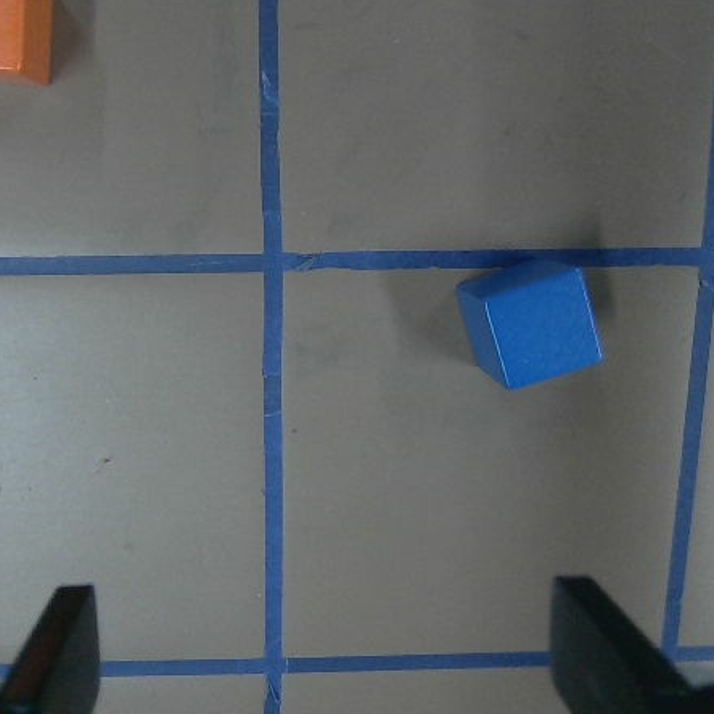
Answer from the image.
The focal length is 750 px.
Is the blue block at (526, 312) left or right of the gripper, and by how much?
A. 11.2 cm right B. 11.2 cm left
A

Estimate depth: the blue block at (526, 312).
A. 18.1 cm B. 35.3 cm C. 135.0 cm D. 69.1 cm
B

